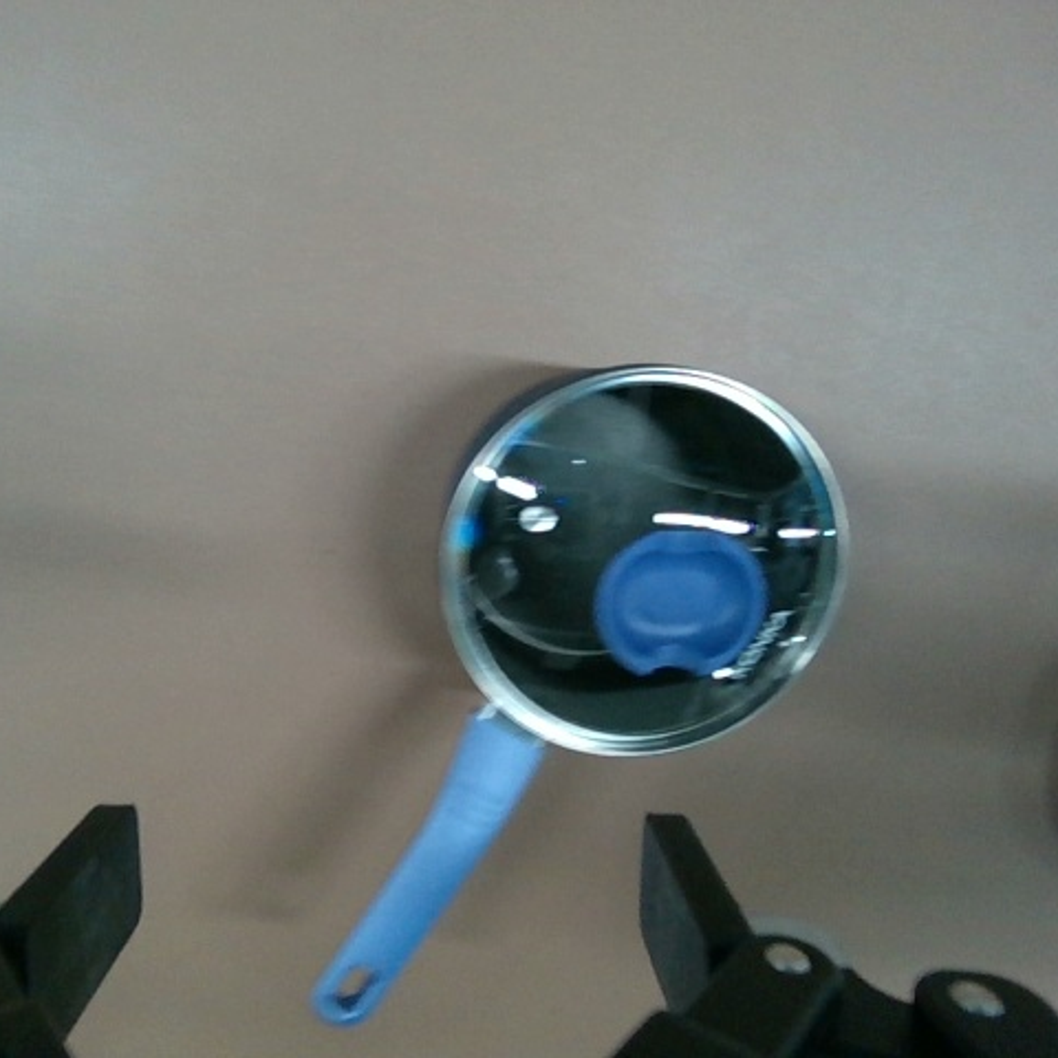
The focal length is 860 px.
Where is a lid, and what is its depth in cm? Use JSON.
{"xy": [642, 560], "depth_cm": 31.2}
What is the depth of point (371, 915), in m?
0.389
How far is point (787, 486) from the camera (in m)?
0.371
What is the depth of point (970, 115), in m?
0.407
